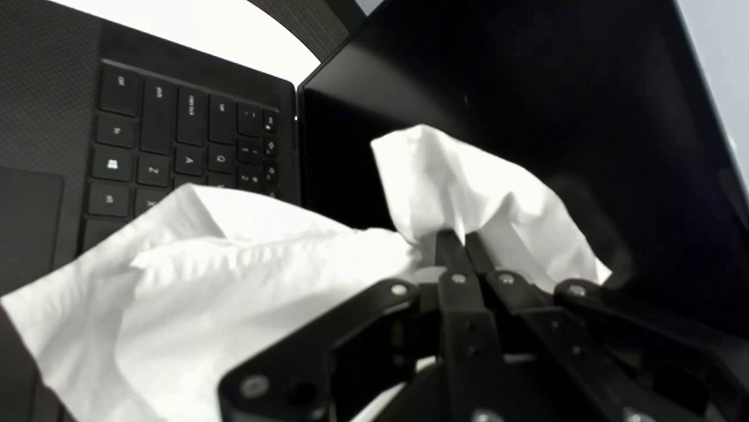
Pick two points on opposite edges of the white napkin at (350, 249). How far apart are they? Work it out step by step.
Physical span ~ 22.0 cm
Edge pixels: (38, 363), (538, 181)
Apparent span = sqrt((538 - 38)**2 + (363 - 181)**2) = 532 px
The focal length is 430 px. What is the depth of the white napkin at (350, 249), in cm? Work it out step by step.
Distance = focal length * physical span / apparent span = 430 * 22.0 / 532 = 17.8 cm
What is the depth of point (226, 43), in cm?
30.2
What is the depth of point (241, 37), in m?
0.31
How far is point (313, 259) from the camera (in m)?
0.17
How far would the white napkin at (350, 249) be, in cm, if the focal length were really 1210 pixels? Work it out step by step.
Distance = focal length * physical span / apparent span = 1210 * 22.0 / 532 = 50.0 cm
